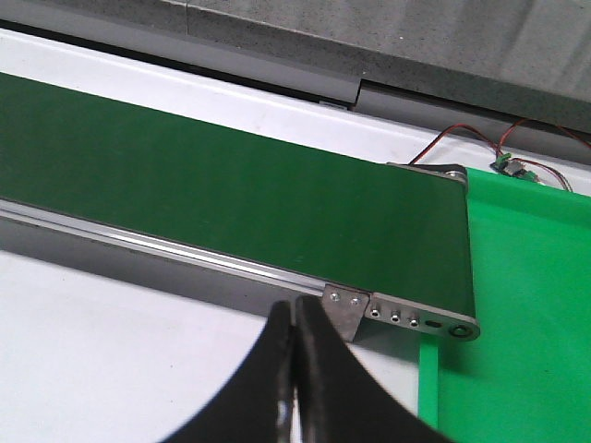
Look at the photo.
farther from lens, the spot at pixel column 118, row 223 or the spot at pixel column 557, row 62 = spot at pixel column 557, row 62
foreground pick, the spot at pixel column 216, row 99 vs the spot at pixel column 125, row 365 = spot at pixel column 125, row 365
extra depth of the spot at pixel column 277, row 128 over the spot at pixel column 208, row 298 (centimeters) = 17.5
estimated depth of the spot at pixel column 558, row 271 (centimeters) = 45.1
